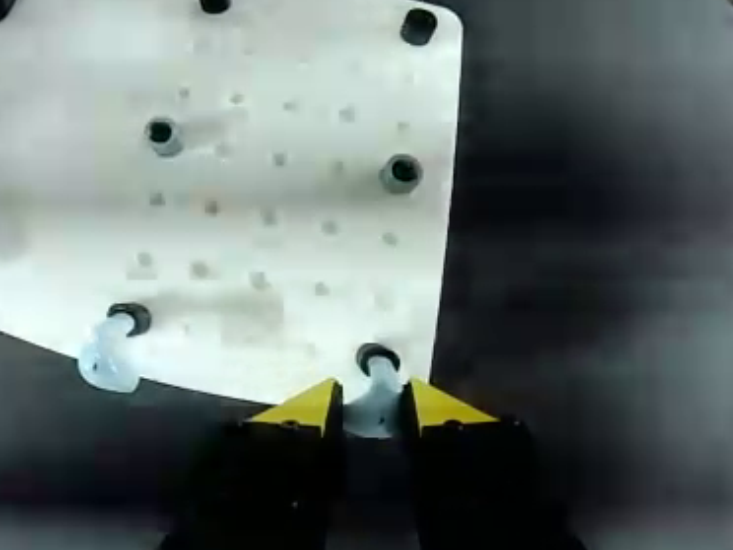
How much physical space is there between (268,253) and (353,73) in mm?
72

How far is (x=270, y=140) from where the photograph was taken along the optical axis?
13.4cm

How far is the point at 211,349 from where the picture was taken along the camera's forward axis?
12.9 centimetres

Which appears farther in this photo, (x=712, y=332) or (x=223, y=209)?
(x=712, y=332)

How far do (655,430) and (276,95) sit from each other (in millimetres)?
230

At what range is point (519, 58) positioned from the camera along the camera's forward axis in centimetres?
15.8

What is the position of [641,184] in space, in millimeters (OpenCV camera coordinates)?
(133, -41, 167)

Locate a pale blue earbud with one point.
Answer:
(369, 407)

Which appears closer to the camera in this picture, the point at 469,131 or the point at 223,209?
the point at 223,209

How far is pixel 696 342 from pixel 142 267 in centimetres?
25.7

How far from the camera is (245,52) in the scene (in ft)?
0.44

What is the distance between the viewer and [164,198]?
127 millimetres

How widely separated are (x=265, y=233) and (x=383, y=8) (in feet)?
0.33

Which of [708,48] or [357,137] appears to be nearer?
[357,137]

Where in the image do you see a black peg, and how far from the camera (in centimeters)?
[367, 353], 13.1 centimeters

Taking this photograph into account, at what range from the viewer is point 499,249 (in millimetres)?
152

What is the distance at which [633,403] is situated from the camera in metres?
0.16

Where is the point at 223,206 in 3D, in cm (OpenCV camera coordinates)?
(-4.7, -2.2, 13.1)

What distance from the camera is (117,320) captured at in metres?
0.11
